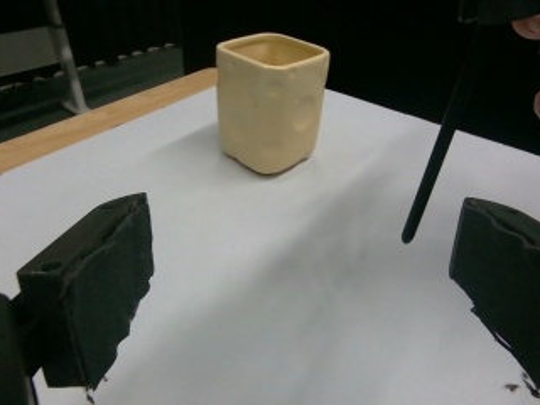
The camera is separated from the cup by 13 inches.
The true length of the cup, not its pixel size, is 6 inches.
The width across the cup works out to 4 inches.
